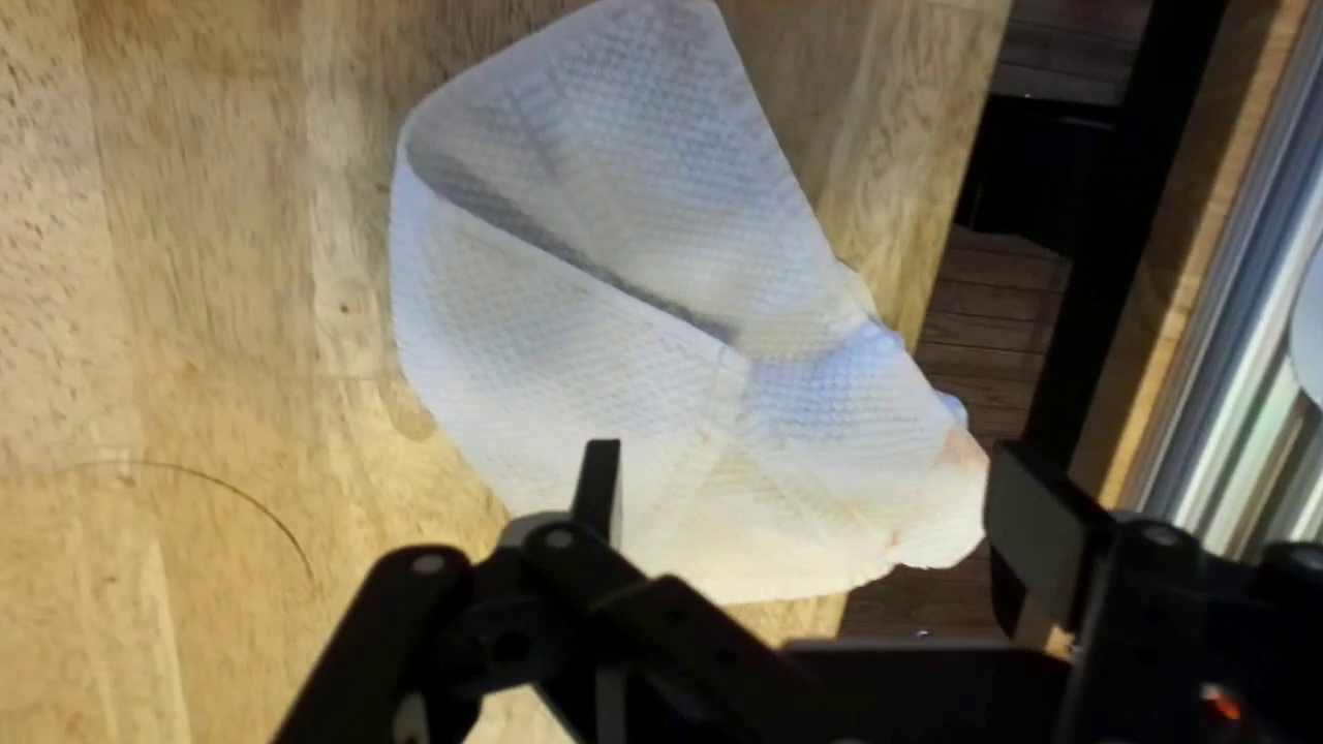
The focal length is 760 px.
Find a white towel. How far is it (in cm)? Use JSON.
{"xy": [580, 341], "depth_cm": 26.8}
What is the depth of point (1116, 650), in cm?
8.5
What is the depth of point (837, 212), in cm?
28.2
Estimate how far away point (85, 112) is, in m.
0.24
